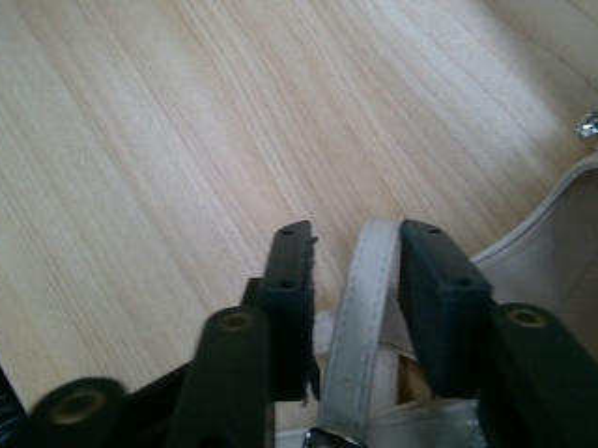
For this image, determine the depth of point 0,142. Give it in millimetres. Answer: 167 mm
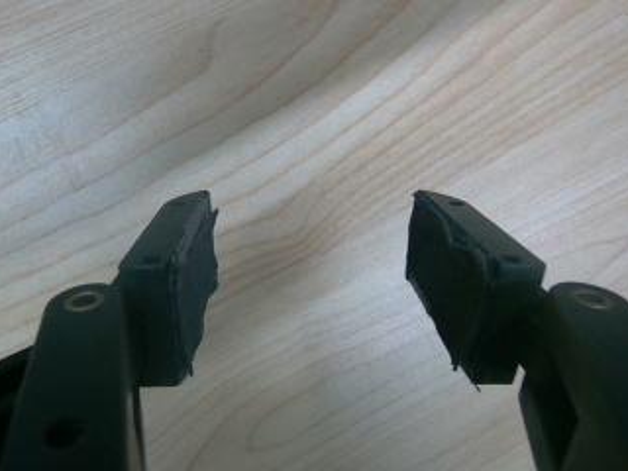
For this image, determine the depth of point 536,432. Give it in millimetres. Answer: 74 mm
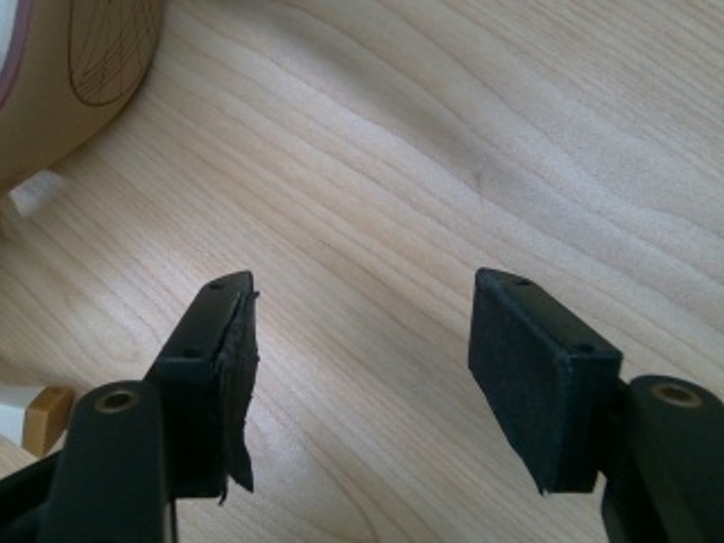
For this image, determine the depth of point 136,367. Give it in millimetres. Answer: 146 mm
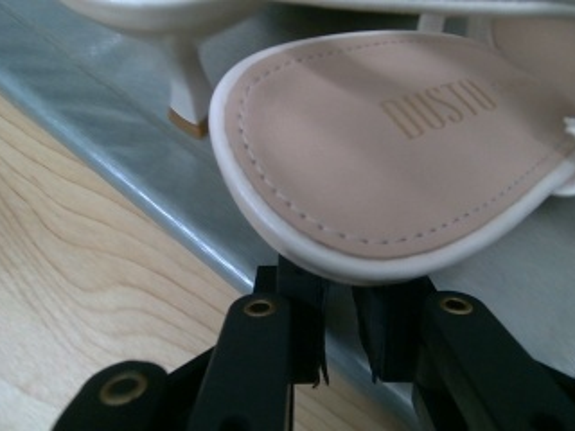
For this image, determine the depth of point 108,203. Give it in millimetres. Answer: 139 mm
